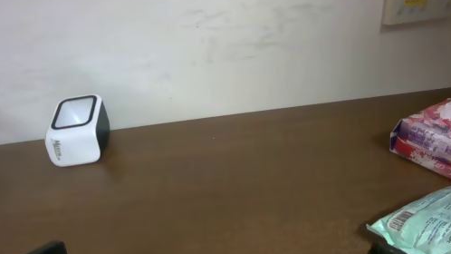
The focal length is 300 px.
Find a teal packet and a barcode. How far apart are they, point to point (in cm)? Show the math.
Teal packet: pixel (434, 228), depth: about 25.1 cm
Barcode: pixel (398, 222), depth: about 27.4 cm
Gap across the image: about 1.7 cm
Depth gap = 27.4 - 25.1 = 2.3 cm
Straight-line distance = sqrt(gap across the image^2 + depth gap^2) = sqrt(1.7^2 + 2.3^2) = 2.9 cm
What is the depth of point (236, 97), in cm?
61.3
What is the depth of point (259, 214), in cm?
35.4
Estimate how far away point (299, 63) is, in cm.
58.3
